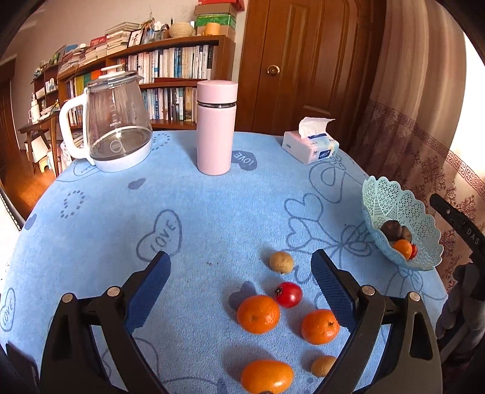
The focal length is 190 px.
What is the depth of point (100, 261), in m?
0.172
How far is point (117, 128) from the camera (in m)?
0.271
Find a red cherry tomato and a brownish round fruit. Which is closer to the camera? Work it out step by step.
Red cherry tomato: pixel (289, 293), depth ≈ 16.4 cm
Brownish round fruit: pixel (281, 262), depth ≈ 19.3 cm
Depths: 16.4 < 19.3
Answer: red cherry tomato
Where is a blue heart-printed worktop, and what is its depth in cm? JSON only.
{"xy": [188, 212], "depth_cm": 25.5}
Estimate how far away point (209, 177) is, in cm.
32.2
